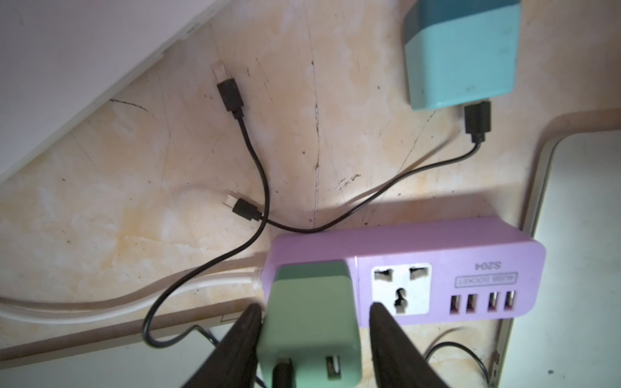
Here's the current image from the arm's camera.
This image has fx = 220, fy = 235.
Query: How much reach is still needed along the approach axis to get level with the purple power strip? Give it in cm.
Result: 3
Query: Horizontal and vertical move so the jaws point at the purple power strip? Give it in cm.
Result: right by 7, up by 1
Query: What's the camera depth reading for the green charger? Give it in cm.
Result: 8
